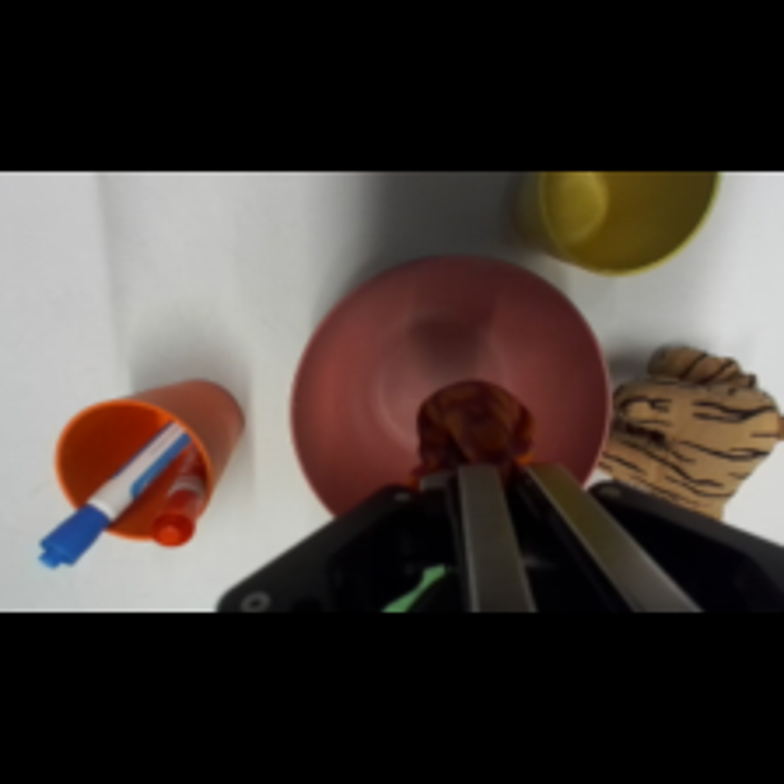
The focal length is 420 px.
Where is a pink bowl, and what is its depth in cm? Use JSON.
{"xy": [414, 330], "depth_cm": 27.4}
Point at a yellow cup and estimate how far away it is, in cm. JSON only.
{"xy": [596, 222], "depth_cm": 25.9}
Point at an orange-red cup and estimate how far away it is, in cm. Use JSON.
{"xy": [103, 435], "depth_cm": 23.8}
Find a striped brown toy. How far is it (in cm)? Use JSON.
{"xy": [691, 435], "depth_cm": 23.2}
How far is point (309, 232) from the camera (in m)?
0.262
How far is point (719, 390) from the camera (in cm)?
22.9
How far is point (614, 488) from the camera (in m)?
0.107
